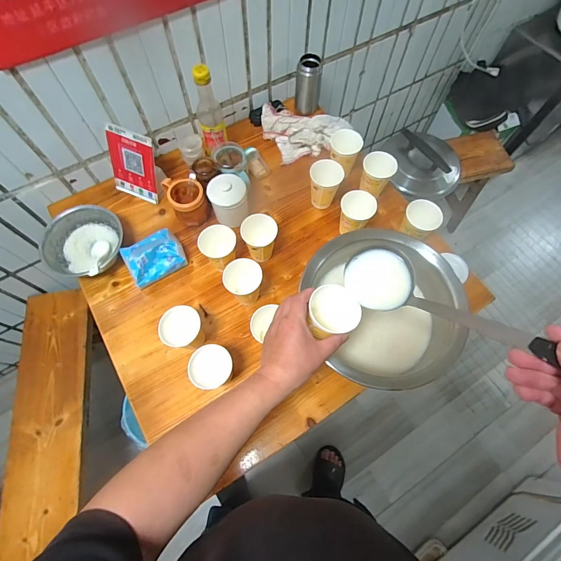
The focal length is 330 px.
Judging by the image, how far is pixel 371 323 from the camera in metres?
0.679

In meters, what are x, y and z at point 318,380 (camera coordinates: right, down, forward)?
(0.077, 0.205, 0.675)

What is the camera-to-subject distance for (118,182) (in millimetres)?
846

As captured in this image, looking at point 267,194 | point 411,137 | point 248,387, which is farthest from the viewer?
point 411,137

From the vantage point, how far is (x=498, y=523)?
1056 mm

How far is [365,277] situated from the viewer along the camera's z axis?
473 millimetres

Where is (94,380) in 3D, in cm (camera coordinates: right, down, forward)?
(-69.0, 37.0, 122.4)

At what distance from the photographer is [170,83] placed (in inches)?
30.15

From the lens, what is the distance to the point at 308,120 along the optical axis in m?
0.873

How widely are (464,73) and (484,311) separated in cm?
101.5

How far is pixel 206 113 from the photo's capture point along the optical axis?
30.85 inches

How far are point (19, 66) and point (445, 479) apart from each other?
1.677m

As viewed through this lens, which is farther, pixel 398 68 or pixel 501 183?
pixel 501 183

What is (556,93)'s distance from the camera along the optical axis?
1.254 meters

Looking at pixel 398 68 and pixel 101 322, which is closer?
pixel 101 322

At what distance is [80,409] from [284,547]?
86.3 centimetres

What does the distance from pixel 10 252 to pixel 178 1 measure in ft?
2.586

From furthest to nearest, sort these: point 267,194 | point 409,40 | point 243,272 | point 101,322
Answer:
point 409,40, point 267,194, point 101,322, point 243,272

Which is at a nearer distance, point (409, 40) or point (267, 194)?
point (267, 194)

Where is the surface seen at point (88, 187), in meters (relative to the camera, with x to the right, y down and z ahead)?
(-0.505, -0.246, 0.865)

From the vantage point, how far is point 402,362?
0.632m

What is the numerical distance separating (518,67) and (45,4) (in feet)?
5.096

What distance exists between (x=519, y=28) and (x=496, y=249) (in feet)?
2.886
